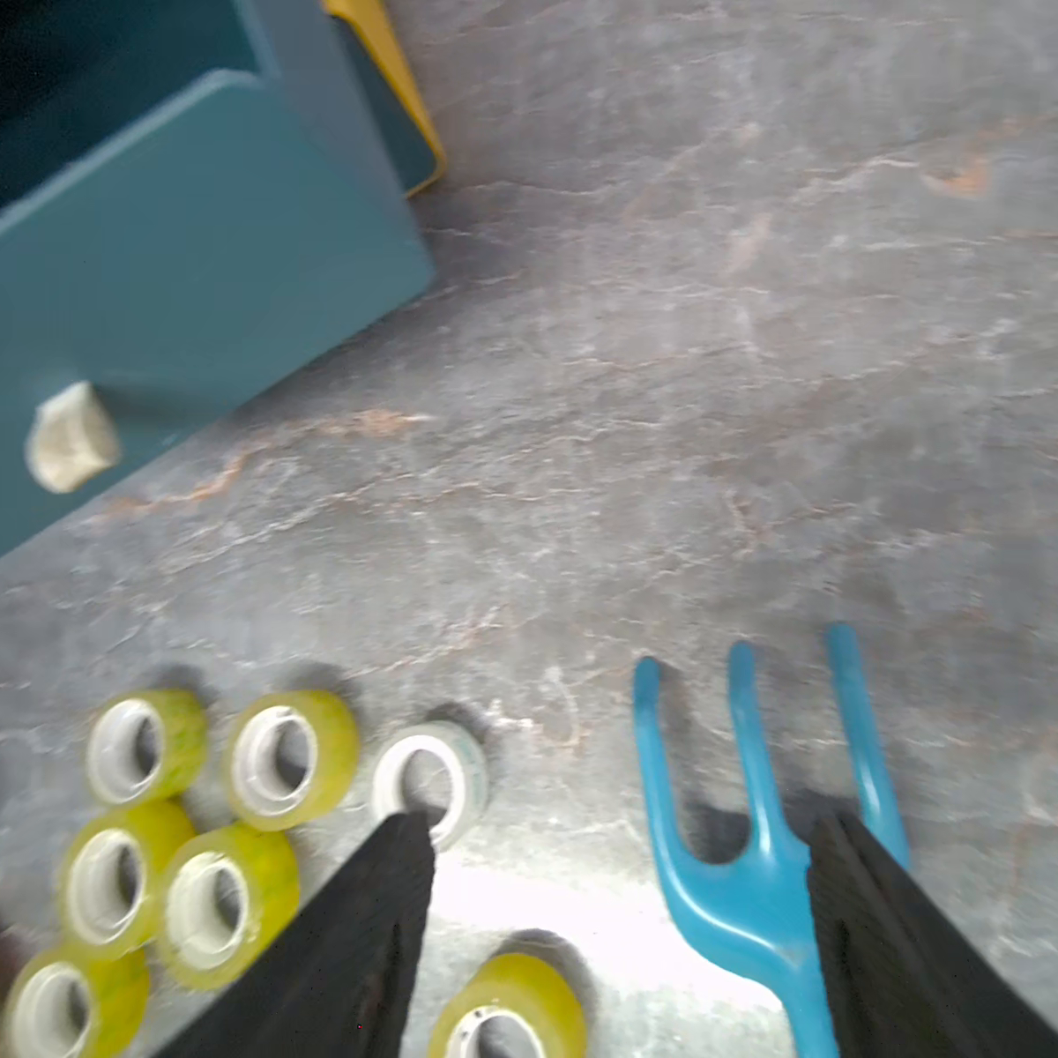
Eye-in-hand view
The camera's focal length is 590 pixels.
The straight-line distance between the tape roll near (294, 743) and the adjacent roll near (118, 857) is 8.4 centimeters.
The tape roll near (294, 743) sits 23.6 centimeters from the camera.
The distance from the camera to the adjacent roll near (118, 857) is 23.7 centimeters.
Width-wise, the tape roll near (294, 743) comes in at 4.8 centimeters.
